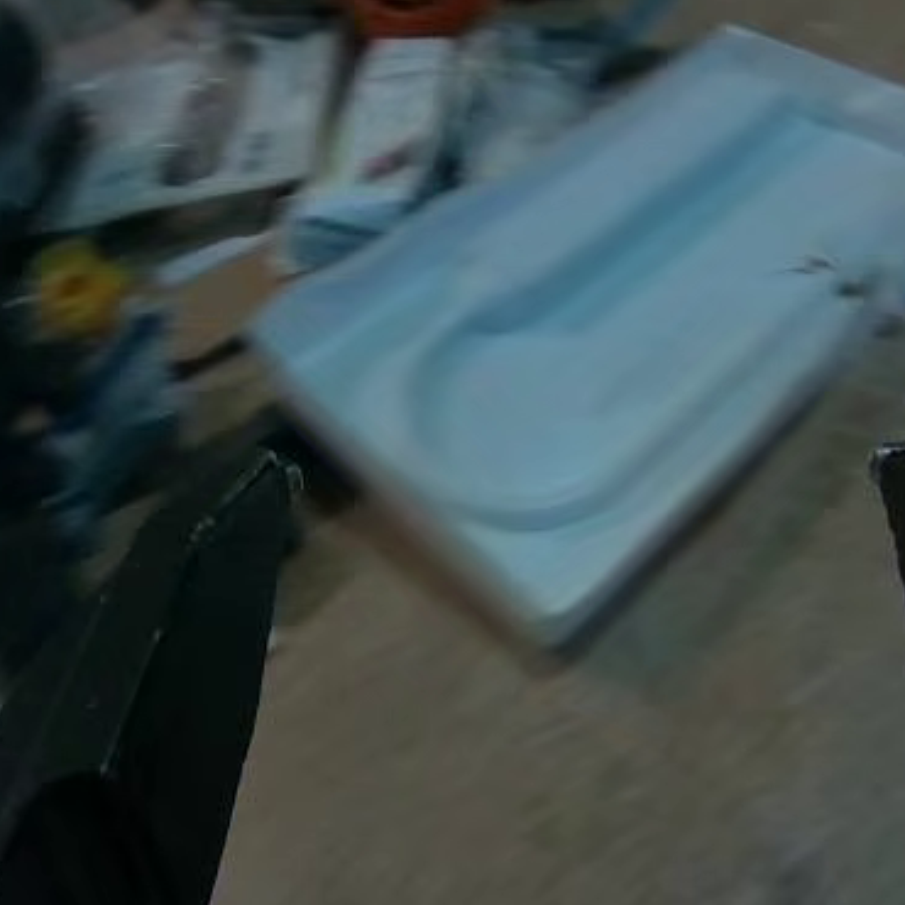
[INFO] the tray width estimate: 4.0 inches
